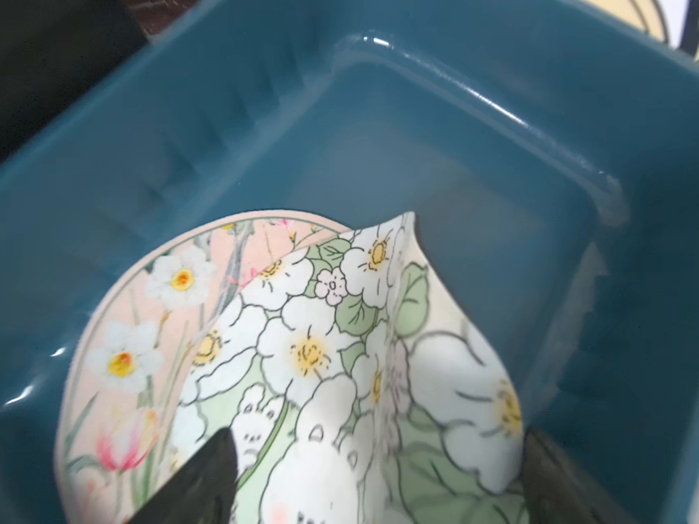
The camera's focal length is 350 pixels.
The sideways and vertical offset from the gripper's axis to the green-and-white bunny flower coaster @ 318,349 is 2.8 centimeters left and 2.8 centimeters down.
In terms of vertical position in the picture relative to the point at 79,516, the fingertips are further up.
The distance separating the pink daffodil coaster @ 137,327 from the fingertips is 14.5 centimeters.
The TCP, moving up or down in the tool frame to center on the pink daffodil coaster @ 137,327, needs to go 2.4 centimeters down.
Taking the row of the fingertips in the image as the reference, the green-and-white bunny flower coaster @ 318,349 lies above it.
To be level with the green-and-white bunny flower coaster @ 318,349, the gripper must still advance 6.6 centimeters.
